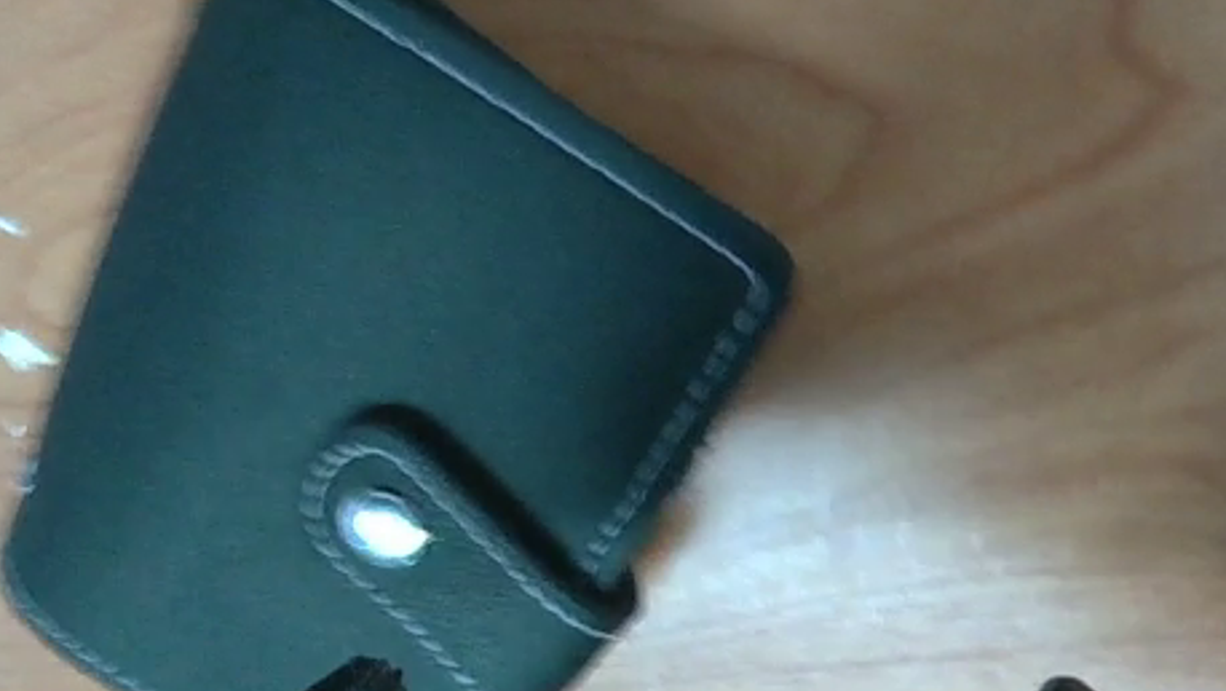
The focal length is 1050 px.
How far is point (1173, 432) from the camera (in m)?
0.110
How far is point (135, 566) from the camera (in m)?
0.136
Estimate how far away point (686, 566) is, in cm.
13.3
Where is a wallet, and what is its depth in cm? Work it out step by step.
Position in the image: (410, 346)
Opposite edges: (110, 239), (643, 537)
Size in the image = √((643 − 110)² + (537 − 239)²) = 611 px
Physical size ≈ 7.3 cm
Distance = focal length × physical size ÷ size in the image = 1050 × 7.3 ÷ 611 = 12.5 cm
